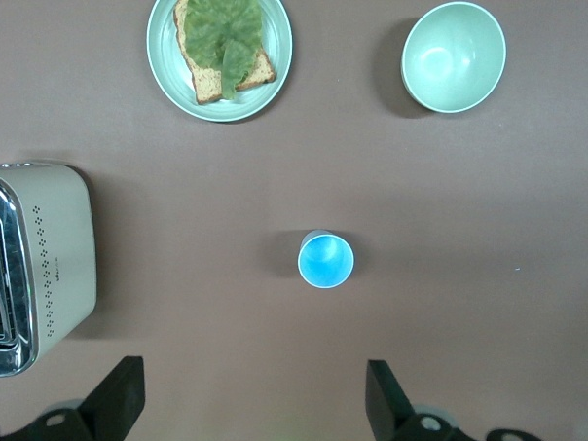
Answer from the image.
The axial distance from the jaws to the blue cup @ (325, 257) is 423 mm.
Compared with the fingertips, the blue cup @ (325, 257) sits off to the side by 81 mm right.
